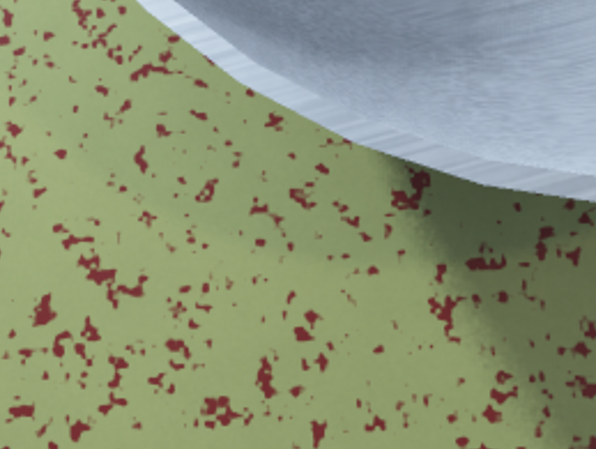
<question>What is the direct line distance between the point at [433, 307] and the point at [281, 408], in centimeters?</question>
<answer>3.1cm</answer>
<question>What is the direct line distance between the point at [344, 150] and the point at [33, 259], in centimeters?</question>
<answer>5.9cm</answer>
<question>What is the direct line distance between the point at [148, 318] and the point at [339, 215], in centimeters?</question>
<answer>3.8cm</answer>
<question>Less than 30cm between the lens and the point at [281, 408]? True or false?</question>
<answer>True</answer>
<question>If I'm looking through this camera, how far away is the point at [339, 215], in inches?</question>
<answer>5.1in</answer>
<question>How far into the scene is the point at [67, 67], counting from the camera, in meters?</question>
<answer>0.140m</answer>
